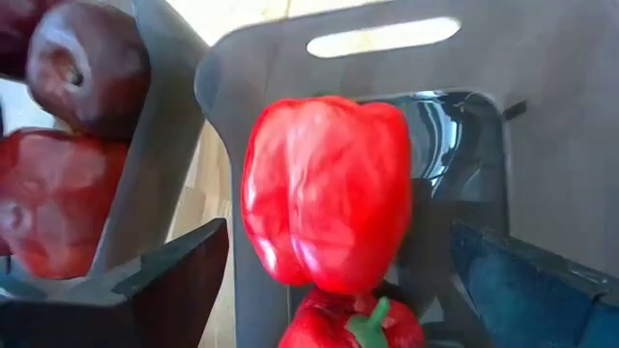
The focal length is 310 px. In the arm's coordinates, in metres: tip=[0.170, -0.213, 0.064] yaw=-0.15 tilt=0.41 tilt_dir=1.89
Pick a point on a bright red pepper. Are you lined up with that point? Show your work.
Bright red pepper: pixel (324, 184)
Where the gripper would land: (341, 231)
Error right in the image ≈ -0.005 m
Error up in the image ≈ 0.017 m
Image right, in the arm's axes = (cos(yaw), sin(yaw)) = (cos(-0.15), sin(-0.15)) = (0.989, -0.149)
Image up, in the arm's axes = (-sin(yaw), cos(yaw)) = (0.149, 0.989)
Move = error right · image right + error up · image up = -0.005 · (0.989, -0.149) + 0.017 · (0.149, 0.989) = (-0.002, 0.018) m
Target = tip + move = (0.170, -0.213) + (-0.002, 0.018) = (0.168, -0.195) m
Distance to move = √((-0.002)² + 0.018²) = 0.018 m
Lined up (within 0.02 m)? 0.018 < 0.02, so yes
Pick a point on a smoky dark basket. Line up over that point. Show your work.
Smoky dark basket: pixel (542, 116)
Where the gripper would land: (341, 231)
Error right in the image ≈ 0.098 m
Error up in the image ≈ 0.052 m
Image right, in the arm's axes = (cos(yaw), sin(yaw)) = (cos(-0.15), sin(-0.15)) = (0.989, -0.149)
Image up, in the arm's axes = (-sin(yaw), cos(yaw)) = (0.149, 0.989)
Move = error right · image right + error up · image up = 0.098 · (0.989, -0.149) + 0.052 · (0.149, 0.989) = (0.105, 0.037) m
Target = tip + move = (0.170, -0.213) + (0.105, 0.037) = (0.275, -0.176) m
Distance to move = √(0.105² + 0.037²) = 0.111 m
Already lined up (within 0.02 m)? 0.111 ≥ 0.02, so no
